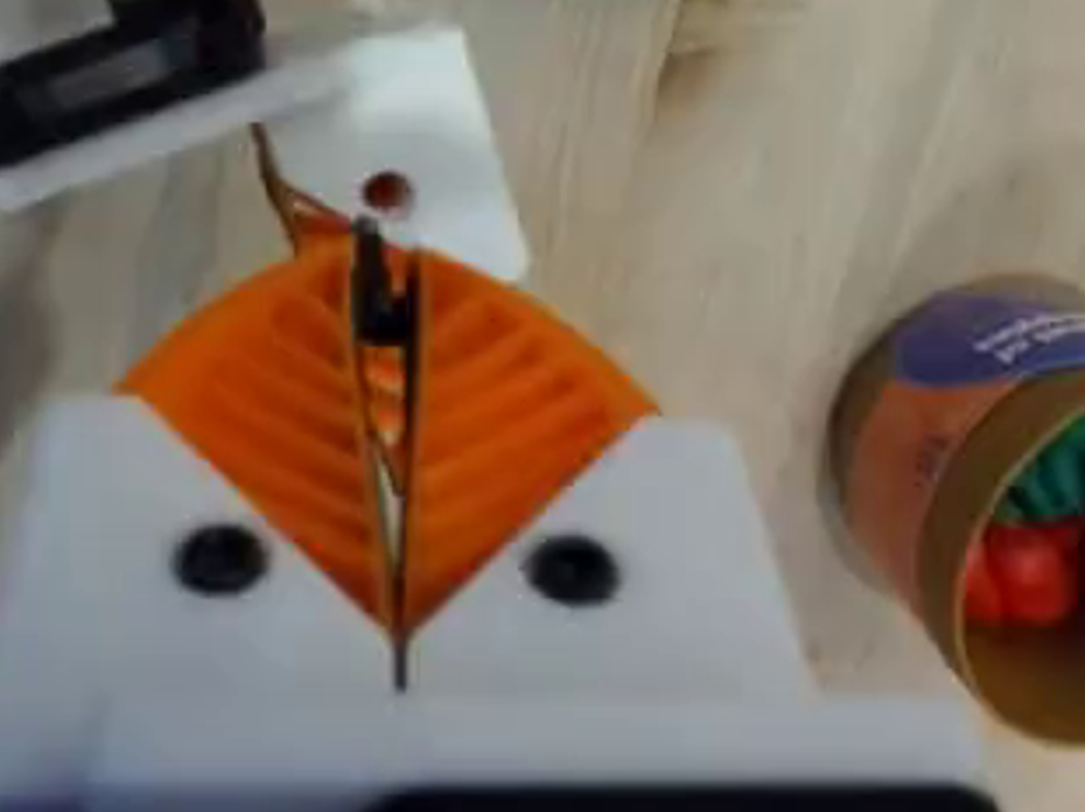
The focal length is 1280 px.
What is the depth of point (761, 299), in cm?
46.7
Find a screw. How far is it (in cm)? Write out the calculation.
Pixel: (222, 551)
Opposite edges: (173, 561), (264, 561)
Span in the image = 264 - 173 = 91 px
True span ~ 1.0 cm
Distance = focal length * true span / span in the image = 1280 * 1.0 / 91 = 14.1 cm
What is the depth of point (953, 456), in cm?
40.9
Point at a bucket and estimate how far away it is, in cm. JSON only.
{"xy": [1006, 355], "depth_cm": 42.1}
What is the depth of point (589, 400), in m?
0.167
